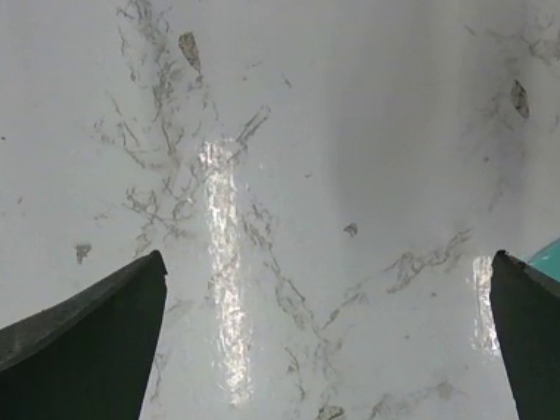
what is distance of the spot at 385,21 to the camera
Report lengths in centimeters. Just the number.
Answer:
21.0
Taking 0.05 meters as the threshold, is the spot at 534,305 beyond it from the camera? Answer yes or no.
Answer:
yes
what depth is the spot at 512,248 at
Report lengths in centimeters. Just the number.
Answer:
21.6
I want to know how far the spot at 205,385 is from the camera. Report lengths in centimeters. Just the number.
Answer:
25.9
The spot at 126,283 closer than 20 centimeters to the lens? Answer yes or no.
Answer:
yes
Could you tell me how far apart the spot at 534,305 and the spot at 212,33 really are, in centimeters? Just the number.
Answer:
16.3
